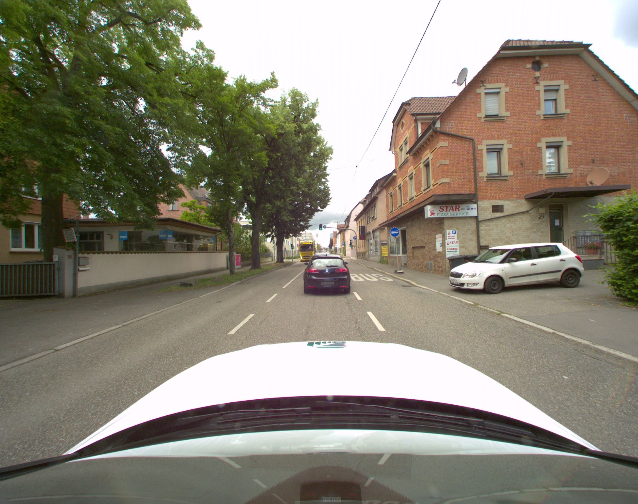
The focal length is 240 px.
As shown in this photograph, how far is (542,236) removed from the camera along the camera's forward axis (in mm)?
12042

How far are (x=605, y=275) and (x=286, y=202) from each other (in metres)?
19.3

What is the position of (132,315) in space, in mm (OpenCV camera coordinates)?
(-5248, 1756, 6572)

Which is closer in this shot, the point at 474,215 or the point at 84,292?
the point at 84,292

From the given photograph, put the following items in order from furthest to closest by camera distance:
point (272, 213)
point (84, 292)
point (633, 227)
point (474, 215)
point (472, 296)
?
point (272, 213) > point (474, 215) > point (84, 292) > point (472, 296) > point (633, 227)

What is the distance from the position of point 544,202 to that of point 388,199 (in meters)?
11.7

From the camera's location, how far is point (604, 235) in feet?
19.0

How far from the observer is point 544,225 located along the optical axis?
12.0m

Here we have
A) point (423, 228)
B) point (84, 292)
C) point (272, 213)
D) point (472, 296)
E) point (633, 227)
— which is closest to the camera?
point (633, 227)

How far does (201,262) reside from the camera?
19.1 metres

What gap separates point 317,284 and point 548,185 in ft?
42.8

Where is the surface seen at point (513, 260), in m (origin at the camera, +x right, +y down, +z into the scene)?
(6.03, 0.31, 7.56)

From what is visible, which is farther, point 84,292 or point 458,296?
point 84,292

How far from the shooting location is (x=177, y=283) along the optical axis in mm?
13244

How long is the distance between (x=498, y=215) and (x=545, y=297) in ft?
22.4

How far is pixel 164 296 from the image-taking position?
9.42 meters

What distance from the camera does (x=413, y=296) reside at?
26.0 ft

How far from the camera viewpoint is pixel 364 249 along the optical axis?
36.5 m

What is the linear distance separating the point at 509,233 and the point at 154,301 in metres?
16.0

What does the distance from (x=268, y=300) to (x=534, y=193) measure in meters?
13.3

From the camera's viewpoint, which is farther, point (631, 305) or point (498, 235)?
point (498, 235)

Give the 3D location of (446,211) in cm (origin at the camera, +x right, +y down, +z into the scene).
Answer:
(613, -194, 1191)

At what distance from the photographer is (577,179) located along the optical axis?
1211 cm
